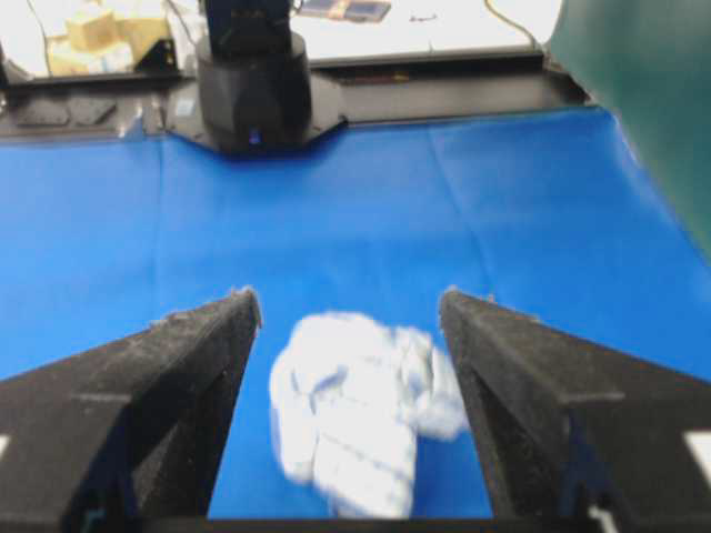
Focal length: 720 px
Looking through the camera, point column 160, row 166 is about 782 mm away.
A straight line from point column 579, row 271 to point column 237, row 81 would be 411 mm long.
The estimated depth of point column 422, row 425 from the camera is 446 mm.
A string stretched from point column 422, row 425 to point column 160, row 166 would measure 470 mm.
